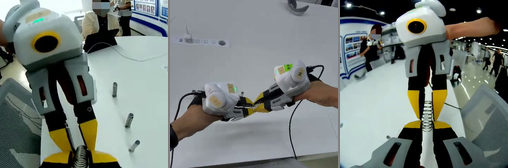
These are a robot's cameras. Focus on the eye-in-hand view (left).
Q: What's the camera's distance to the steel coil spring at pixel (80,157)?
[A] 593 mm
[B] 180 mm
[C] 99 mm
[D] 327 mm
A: [C]
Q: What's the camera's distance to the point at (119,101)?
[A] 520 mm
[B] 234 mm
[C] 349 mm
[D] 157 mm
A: [C]
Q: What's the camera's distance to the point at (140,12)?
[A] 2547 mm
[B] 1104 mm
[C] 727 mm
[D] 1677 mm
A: [A]
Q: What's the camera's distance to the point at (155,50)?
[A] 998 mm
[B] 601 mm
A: [B]
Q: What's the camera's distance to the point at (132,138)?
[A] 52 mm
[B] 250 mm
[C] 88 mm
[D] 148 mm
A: [B]
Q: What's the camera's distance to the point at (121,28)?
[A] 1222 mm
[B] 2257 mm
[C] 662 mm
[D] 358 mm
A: [B]
